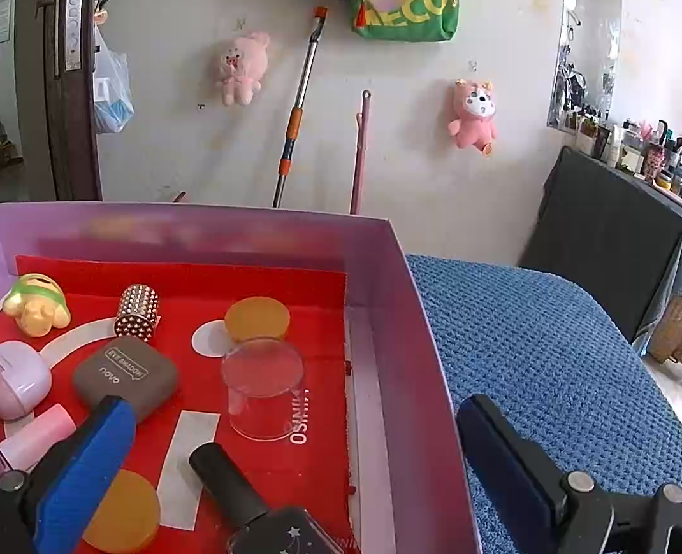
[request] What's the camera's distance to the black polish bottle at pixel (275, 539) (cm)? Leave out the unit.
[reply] 11.2
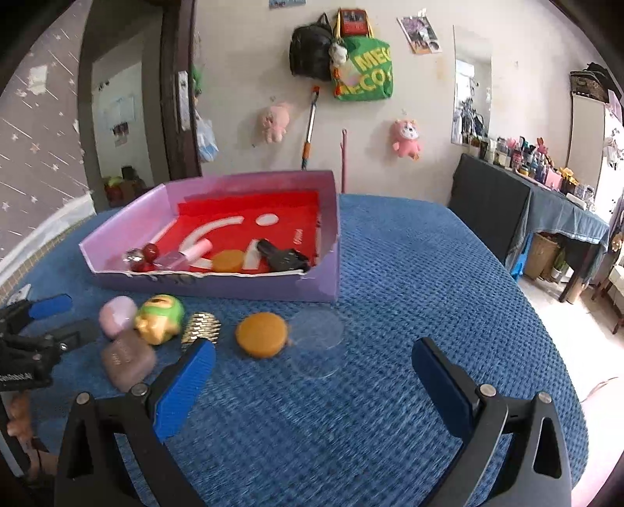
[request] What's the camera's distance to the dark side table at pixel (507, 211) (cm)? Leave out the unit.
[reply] 81.4
